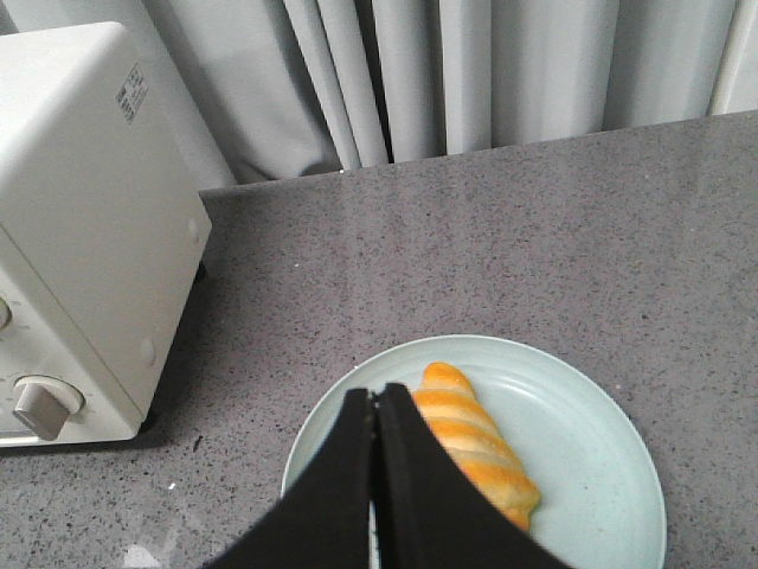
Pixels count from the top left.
* **jaw alignment to the pale green plate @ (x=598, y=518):** right: 11 cm and down: 16 cm
* **jaw tips to the pale green plate forward along the approach axis:** 14 cm
* **end effector to the golden-orange bread axial:** 17 cm
